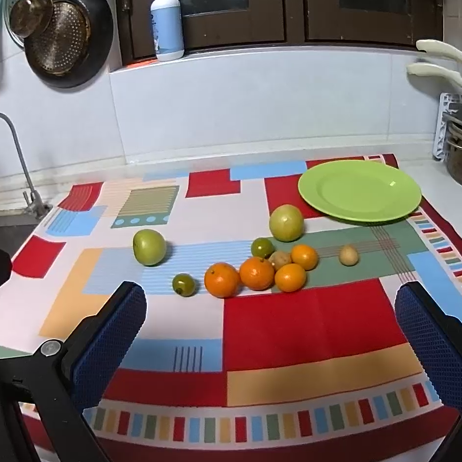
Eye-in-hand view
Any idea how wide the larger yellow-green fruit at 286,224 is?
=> Roughly 4.7 cm.
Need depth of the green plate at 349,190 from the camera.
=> Depth: 53.6 cm.
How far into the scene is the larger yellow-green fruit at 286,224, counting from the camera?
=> Maybe 40.6 cm.
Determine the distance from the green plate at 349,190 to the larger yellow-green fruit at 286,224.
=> approx 18.3 cm
